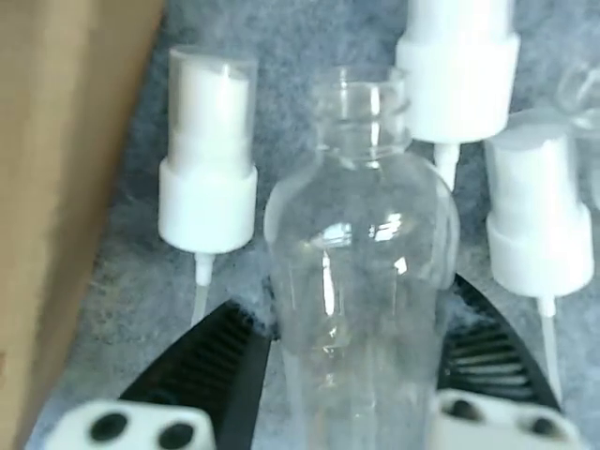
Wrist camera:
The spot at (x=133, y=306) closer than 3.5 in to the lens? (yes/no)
No.

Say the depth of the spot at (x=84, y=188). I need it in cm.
8.3

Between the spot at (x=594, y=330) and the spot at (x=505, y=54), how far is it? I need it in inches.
4.2

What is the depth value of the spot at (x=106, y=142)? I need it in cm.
8.6

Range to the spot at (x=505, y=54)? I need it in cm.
7.6

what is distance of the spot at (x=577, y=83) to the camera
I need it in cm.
9.4

